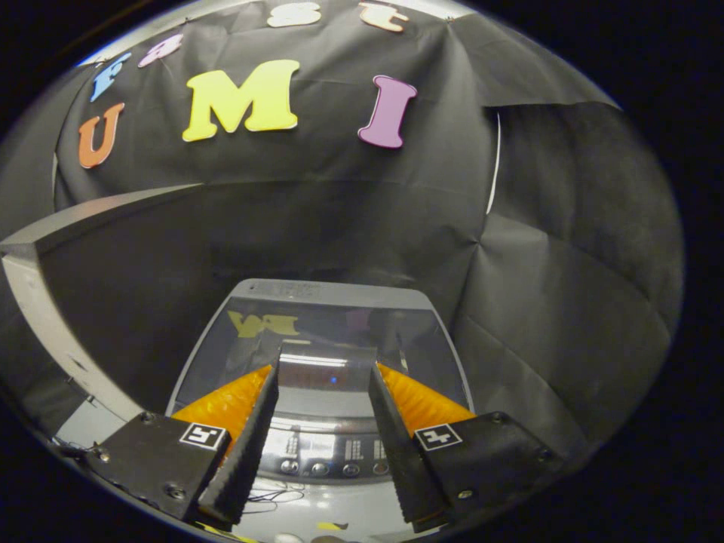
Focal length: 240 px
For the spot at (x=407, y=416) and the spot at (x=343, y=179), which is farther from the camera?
The spot at (x=343, y=179)
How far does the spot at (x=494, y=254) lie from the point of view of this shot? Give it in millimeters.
About 492mm
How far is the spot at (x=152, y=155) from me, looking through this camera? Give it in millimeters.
About 318mm
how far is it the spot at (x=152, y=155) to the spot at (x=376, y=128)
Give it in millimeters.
About 495mm
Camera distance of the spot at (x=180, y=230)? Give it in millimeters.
About 427mm
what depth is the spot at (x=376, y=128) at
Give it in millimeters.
About 399mm
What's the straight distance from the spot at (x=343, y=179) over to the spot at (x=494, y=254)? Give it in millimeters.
About 376mm
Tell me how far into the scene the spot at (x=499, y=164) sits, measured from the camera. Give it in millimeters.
About 434mm
